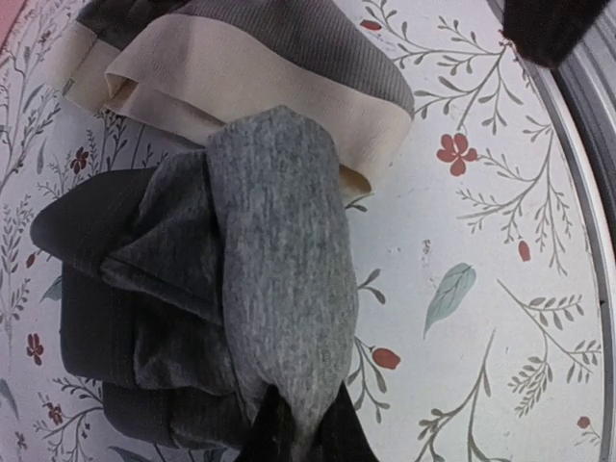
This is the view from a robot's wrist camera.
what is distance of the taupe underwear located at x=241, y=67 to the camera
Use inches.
~4.4 inches
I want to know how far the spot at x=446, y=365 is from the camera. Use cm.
~10.7 centimeters
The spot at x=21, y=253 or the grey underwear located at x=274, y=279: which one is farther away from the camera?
The spot at x=21, y=253
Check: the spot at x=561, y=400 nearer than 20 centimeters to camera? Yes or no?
Yes
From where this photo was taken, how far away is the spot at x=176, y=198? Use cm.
~9.2 centimeters
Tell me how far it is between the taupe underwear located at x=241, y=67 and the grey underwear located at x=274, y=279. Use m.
~0.082 meters
